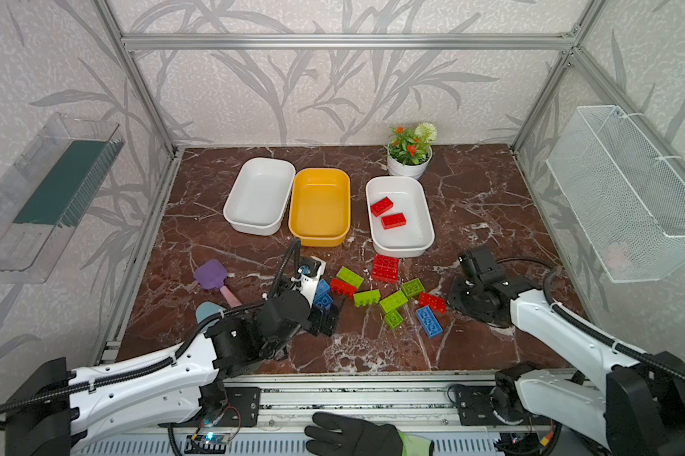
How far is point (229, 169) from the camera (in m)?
1.176
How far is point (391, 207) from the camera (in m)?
1.064
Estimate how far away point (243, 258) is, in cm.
97.4
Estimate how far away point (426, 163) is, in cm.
105.0
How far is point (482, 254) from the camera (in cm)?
70.3
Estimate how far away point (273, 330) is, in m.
0.572
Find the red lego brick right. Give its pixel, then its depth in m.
(378, 209), 1.039 m
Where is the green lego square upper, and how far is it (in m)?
(413, 287), 0.901 m
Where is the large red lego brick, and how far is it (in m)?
(384, 269), 0.942 m
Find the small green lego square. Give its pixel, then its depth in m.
(393, 319), 0.851 m
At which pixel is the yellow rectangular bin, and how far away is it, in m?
(319, 215), 1.048 m
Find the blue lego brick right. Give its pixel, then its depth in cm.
(427, 317), 85.4 cm
